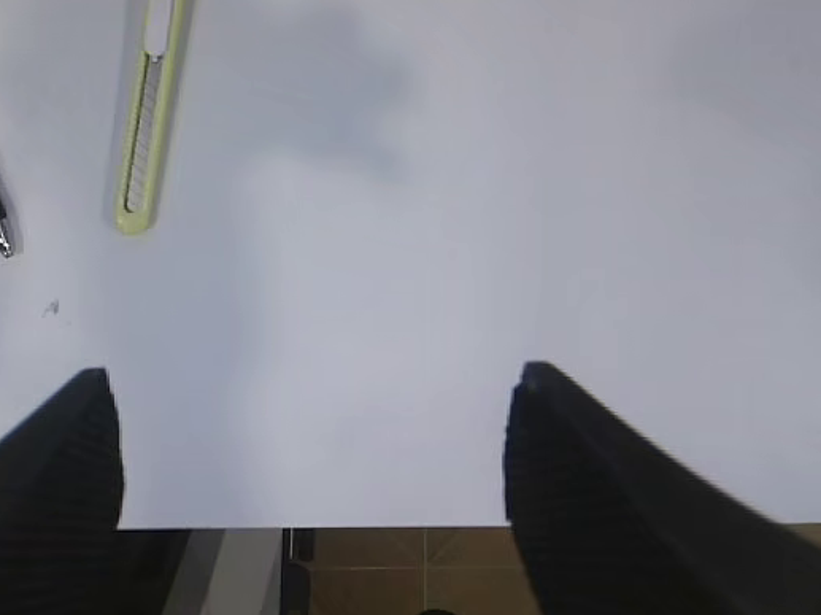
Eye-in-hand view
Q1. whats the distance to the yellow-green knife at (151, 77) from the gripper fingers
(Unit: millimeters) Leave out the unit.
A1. 232

